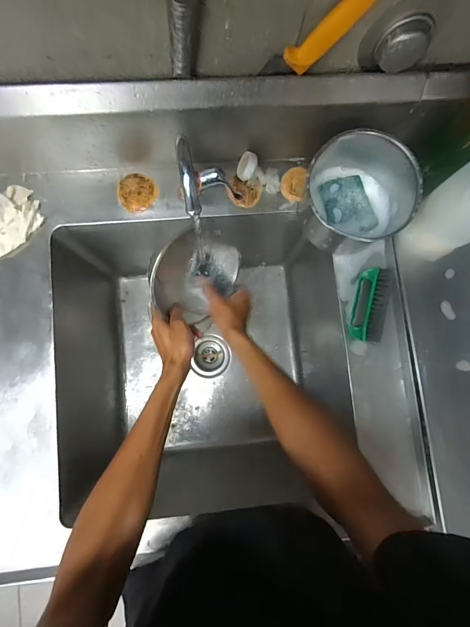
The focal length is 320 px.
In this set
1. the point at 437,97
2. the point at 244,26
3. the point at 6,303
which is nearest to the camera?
the point at 244,26

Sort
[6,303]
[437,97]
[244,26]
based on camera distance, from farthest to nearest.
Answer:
[6,303] → [437,97] → [244,26]

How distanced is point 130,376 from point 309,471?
61.6 centimetres

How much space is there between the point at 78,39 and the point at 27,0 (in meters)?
0.056

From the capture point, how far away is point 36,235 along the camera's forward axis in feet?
1.850

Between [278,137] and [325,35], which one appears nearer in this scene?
[325,35]

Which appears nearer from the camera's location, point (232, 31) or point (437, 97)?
point (232, 31)

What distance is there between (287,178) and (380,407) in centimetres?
44.9

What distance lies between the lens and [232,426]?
86.1 centimetres

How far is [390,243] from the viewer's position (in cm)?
57.9

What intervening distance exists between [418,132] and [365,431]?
20.33 inches

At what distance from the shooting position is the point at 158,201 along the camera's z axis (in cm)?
58.5

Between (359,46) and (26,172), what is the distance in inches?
22.71

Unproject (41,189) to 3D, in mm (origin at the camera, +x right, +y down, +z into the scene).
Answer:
(-349, -222, 576)

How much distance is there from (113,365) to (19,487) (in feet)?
1.090

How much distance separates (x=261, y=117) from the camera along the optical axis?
0.538 m

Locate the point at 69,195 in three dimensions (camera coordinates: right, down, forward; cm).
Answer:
(-30.3, -21.6, 58.5)

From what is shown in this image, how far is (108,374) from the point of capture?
0.792 m

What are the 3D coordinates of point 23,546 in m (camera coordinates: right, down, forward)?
(-0.339, 0.374, 0.512)

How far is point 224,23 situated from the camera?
0.383 m

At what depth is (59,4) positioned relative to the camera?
1.149ft

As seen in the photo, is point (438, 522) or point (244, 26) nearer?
point (244, 26)

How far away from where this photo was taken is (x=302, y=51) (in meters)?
0.414
